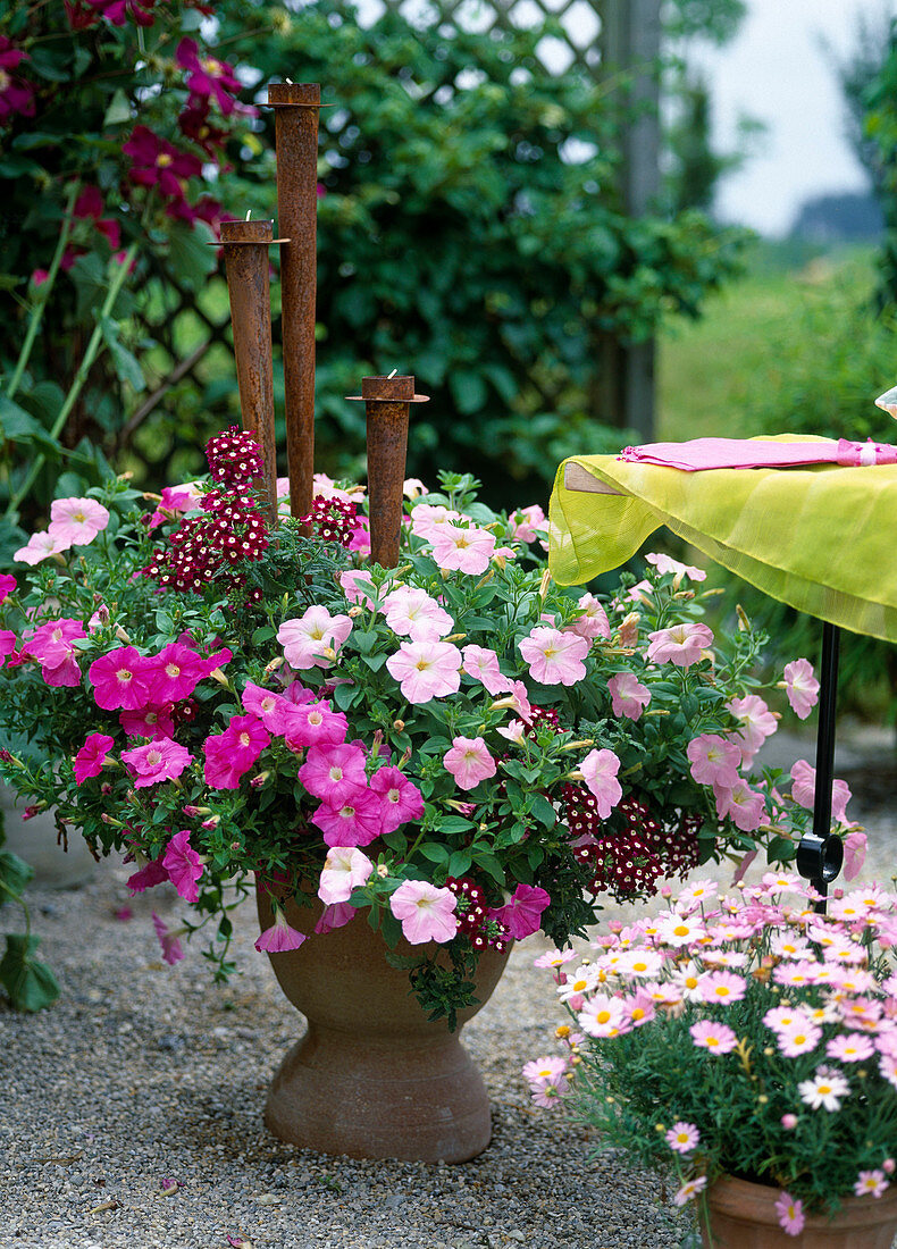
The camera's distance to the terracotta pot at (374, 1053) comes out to 1.8 m.
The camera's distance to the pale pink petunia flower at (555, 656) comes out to 1.6 m.
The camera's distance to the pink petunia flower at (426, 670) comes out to 1.6 m.
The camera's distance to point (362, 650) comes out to 1.6 m.
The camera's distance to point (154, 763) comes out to 1.6 m.
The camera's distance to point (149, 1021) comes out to 2.1 m.
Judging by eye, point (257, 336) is 1.7 m from the camera.
